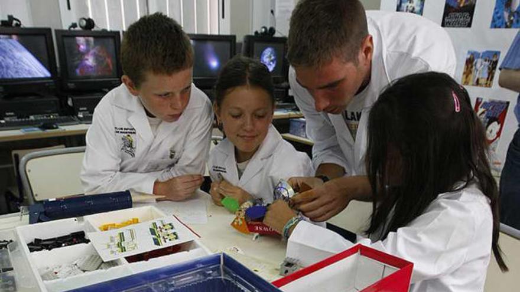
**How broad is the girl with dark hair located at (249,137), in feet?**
1.0

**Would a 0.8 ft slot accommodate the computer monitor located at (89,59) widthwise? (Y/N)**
N

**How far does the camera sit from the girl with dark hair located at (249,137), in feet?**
5.4

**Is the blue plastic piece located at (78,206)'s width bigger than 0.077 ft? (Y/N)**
Y

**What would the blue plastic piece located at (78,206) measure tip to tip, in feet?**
0.9

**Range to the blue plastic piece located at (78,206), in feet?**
4.4

